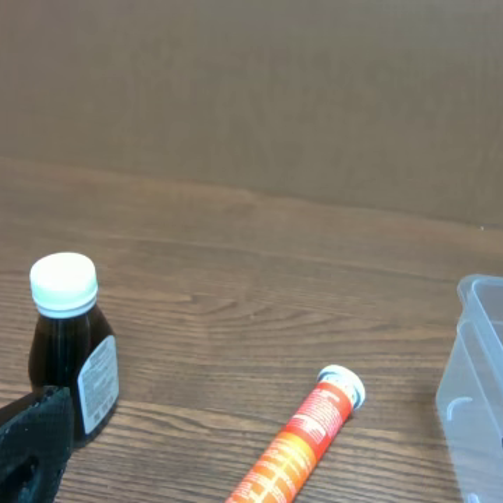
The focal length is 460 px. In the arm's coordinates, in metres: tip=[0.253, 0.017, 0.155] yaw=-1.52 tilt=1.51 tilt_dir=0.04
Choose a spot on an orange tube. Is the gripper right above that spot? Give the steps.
Orange tube: at (275, 479)
Spot straight below the gripper: below the image
Gap right in the image ~ 0.015 m
Gap up in the image ~ 0.074 m
Image right, in the arm's axes = (cos(yaw), sin(yaw)) = (cos(-1.52), sin(-1.52)) = (0.051, -0.999)
Image up, in the arm's axes = (-sin(yaw), cos(yaw)) = (0.999, 0.051)
Move = gap right * image right + gap up * image up = 0.015 * (0.051, -0.999) + 0.074 * (0.999, 0.051) = (0.075, -0.011) m
Target = tip + move = (0.253, 0.017) + (0.075, -0.011) = (0.328, 0.006) m
Distance to move = sqrt(0.075**2 + (-0.011)**2) = 0.076 m
Lined up (within 0.02 m)? 0.076 >= 0.02, so no
